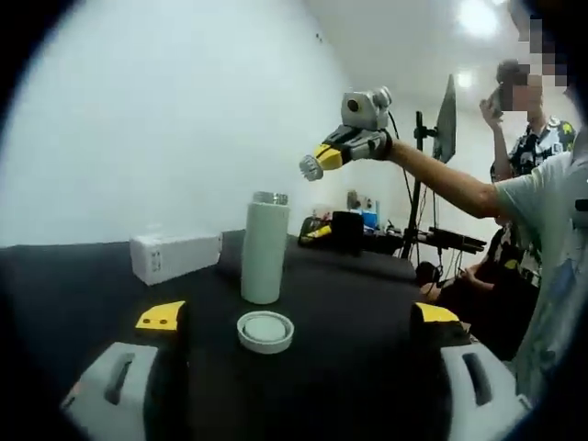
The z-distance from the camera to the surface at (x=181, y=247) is 29.6 cm.
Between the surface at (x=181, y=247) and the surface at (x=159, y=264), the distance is 5.4 cm.
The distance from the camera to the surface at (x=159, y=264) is 25.0 cm.
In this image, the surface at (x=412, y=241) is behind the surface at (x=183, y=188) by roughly 25.7 cm.
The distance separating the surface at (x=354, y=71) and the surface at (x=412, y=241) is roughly 195.4 cm.
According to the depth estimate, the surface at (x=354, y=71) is 164.6 cm from the camera.
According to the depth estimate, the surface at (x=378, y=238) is 116.6 cm from the camera.
